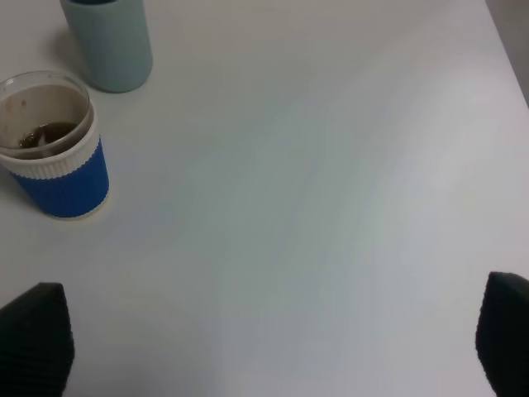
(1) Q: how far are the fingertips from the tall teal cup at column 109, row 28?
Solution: approximately 34.8 cm
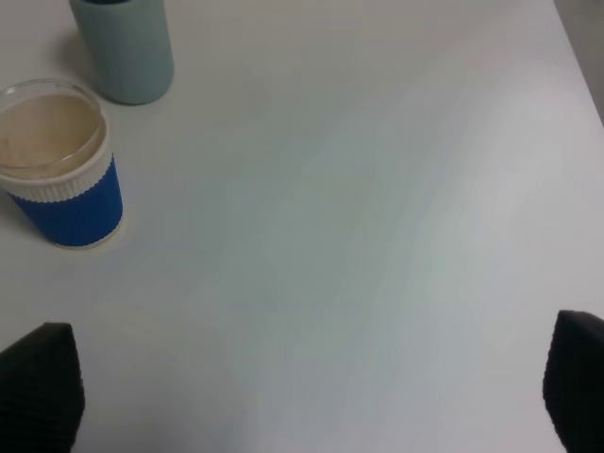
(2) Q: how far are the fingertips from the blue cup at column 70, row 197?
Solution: approximately 25.7 cm
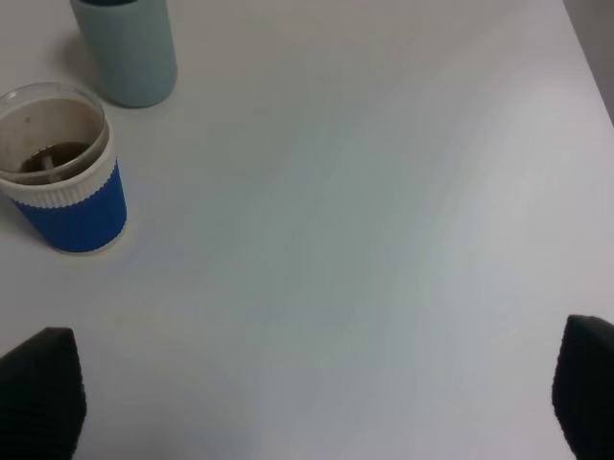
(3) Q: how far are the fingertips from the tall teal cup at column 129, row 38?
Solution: approximately 35.1 cm
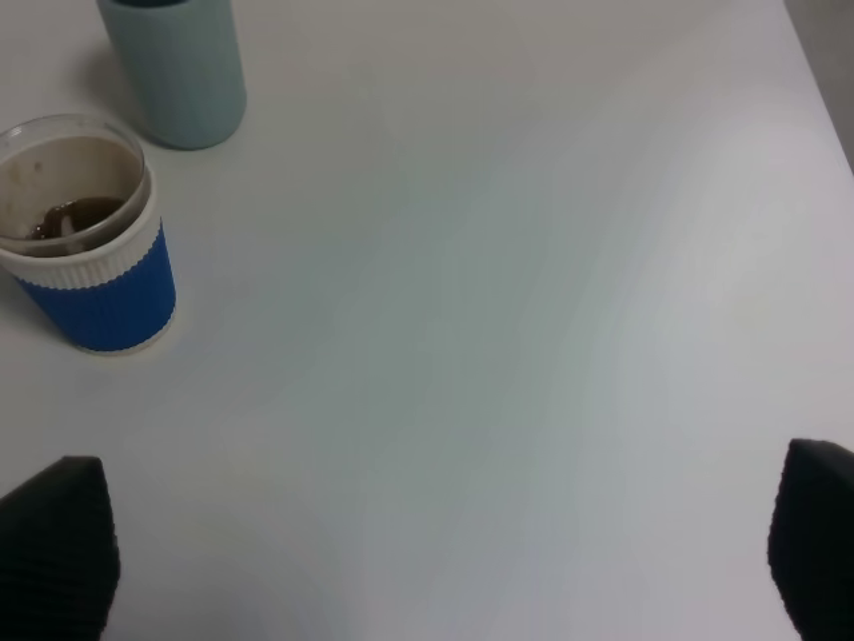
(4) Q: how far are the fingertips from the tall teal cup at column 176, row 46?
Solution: approximately 34.8 cm
